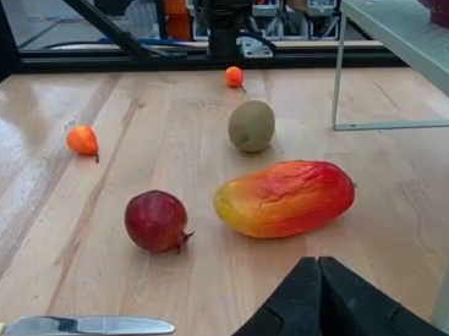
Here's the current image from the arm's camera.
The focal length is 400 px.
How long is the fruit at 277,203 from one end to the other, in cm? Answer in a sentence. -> It comes to about 11.3 cm.
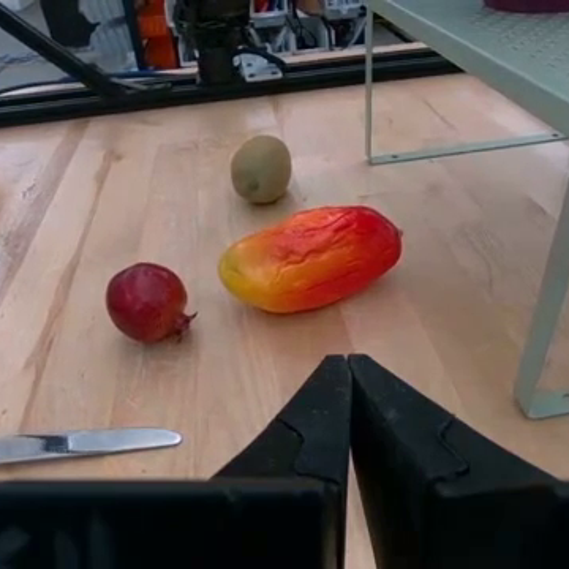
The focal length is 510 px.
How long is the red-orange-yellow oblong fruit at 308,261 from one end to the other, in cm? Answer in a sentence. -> It comes to about 11.2 cm.
